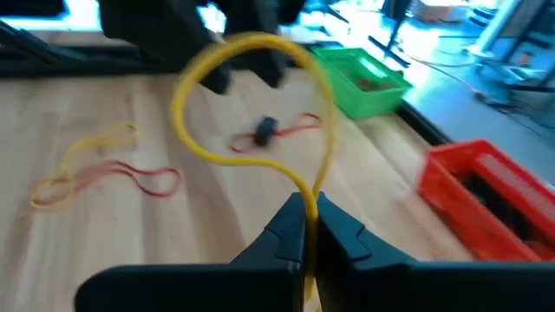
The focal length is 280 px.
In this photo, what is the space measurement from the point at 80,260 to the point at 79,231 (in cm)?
2.9

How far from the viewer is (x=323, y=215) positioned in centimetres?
8.1

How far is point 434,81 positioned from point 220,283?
3125 millimetres

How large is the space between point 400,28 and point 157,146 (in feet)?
10.785

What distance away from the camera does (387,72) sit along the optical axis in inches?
19.14

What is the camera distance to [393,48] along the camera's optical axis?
122.96 inches

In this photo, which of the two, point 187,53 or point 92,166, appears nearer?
point 187,53

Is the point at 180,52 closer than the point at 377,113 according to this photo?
Yes

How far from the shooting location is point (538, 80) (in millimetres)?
2679

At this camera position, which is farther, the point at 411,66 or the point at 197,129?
the point at 411,66

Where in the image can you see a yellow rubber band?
[251,103]

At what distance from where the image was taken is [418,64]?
293.4 cm

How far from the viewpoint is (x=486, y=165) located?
0.361 meters

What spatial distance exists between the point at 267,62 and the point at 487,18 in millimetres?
5184

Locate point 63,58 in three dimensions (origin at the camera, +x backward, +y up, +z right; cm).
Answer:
(-40.0, 14.0, -31.5)

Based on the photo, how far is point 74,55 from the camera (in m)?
0.409

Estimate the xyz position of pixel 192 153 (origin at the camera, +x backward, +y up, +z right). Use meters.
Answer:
(-0.342, 0.002, -0.109)

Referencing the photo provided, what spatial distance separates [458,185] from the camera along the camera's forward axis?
289 mm
